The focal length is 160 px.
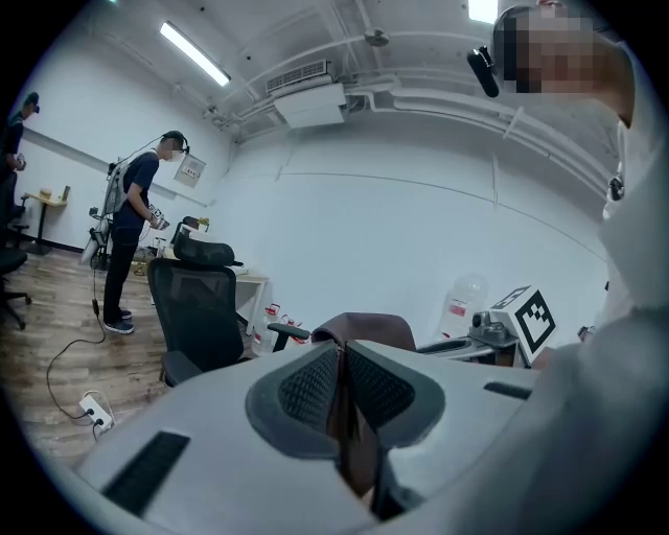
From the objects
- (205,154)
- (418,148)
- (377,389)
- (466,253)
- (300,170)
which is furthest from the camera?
(205,154)

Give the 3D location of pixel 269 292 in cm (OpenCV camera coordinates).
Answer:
(-74.4, 30.2, 168.1)

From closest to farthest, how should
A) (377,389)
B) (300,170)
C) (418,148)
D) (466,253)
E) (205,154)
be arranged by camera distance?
(377,389) → (466,253) → (418,148) → (300,170) → (205,154)

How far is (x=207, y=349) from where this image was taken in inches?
23.77

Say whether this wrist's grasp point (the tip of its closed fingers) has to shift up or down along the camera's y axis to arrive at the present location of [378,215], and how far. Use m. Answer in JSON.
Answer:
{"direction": "up", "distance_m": 0.513}

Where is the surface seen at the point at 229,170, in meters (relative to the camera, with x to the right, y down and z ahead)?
(-2.154, -1.929, 2.566)

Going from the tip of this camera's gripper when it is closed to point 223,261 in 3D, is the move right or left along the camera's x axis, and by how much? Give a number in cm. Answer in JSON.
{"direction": "left", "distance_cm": 63.1}

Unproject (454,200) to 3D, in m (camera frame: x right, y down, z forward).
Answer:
(1.073, -0.590, 1.163)

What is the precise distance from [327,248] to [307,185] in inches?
34.06

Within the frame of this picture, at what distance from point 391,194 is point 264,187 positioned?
5.717 ft

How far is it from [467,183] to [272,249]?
2.173m

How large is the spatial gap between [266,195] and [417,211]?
1.906m

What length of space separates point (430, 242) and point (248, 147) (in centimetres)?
358.3

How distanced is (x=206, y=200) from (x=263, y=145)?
5.193 ft

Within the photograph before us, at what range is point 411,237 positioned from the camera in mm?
1261

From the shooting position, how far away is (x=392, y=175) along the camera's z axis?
1404mm

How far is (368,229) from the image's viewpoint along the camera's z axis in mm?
1408

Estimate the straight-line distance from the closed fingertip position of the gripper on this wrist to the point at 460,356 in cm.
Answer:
13.1

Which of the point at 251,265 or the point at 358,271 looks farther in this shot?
the point at 251,265

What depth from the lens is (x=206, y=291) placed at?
28.08 inches

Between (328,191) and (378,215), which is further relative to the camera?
(328,191)

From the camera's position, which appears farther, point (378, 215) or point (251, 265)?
point (251, 265)

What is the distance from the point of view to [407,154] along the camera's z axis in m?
1.383

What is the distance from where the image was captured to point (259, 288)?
165.4 cm

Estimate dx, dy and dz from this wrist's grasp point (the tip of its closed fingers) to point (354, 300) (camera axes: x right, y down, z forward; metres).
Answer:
(0.163, 0.254, 1.234)

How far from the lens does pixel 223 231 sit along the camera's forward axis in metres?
2.219

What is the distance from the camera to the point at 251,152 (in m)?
2.401
